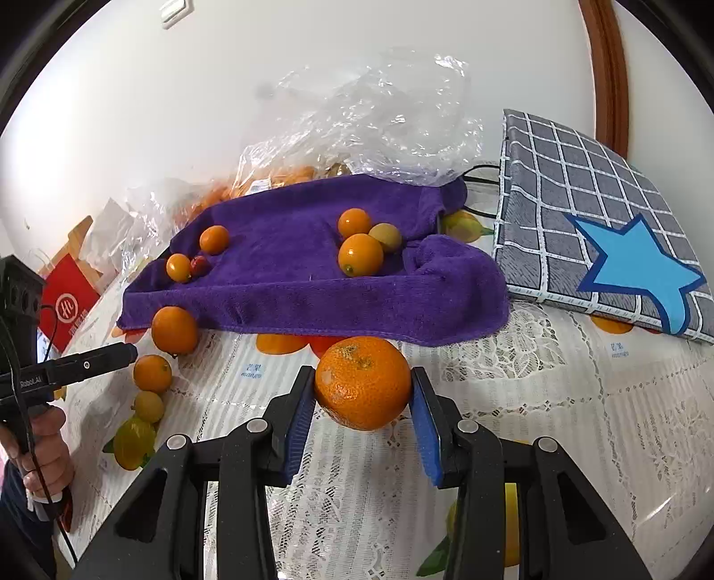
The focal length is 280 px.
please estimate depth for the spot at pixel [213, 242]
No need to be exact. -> About 11 inches from the camera.
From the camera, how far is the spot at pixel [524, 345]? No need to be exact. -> 6 inches or so.
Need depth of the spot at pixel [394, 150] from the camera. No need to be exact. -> Approximately 12 inches.
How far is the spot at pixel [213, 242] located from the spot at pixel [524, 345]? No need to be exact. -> Close to 13 inches.
